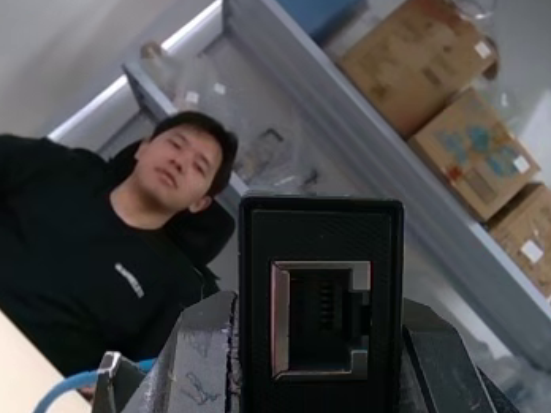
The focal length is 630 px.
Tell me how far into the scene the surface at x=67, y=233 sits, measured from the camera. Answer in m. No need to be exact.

Estimated at 1.03 metres.

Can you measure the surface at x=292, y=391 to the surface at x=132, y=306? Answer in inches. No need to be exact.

The distance is about 40 inches.

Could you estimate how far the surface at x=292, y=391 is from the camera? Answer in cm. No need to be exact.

I'd say 7 centimetres.

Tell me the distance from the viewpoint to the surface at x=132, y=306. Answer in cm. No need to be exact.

That's 105 centimetres.

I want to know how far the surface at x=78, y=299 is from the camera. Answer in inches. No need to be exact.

Approximately 39 inches.

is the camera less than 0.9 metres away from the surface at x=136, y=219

no

